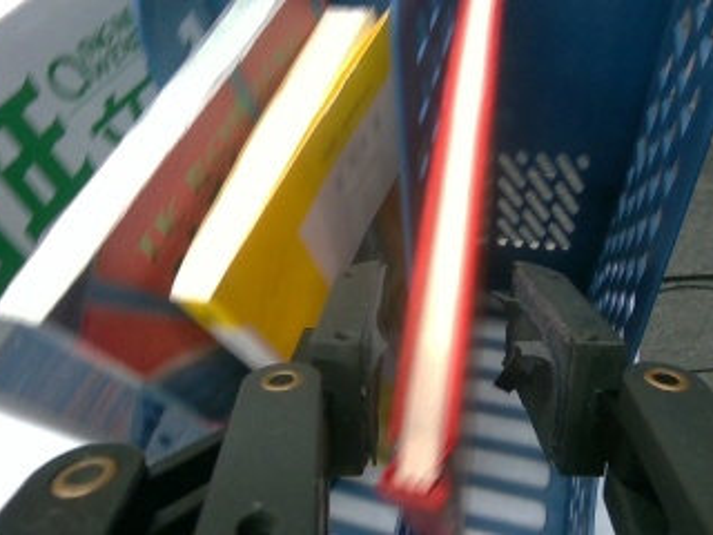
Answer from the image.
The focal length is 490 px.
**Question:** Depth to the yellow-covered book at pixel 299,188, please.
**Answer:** 169 mm

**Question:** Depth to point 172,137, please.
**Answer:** 148 mm

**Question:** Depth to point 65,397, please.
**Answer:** 216 mm

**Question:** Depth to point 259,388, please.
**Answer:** 69 mm

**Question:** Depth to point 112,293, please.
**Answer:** 136 mm

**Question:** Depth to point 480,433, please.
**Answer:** 311 mm

